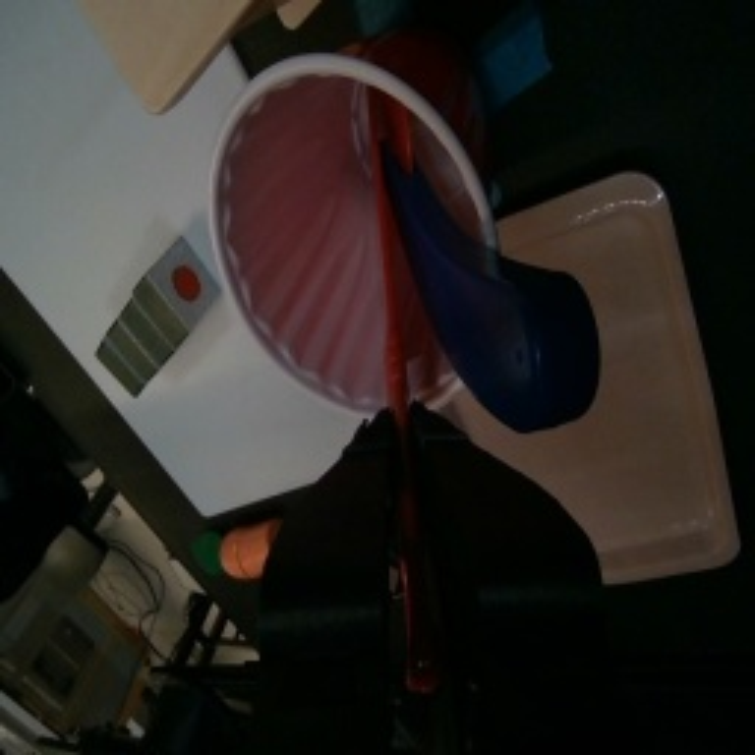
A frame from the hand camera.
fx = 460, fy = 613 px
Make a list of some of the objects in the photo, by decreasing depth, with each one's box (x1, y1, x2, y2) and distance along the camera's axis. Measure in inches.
1. beige tray: [445, 174, 740, 584], 11.7 in
2. blue cloth: [475, 0, 552, 112], 8.2 in
3. wooden cutting board: [80, 0, 277, 115], 5.4 in

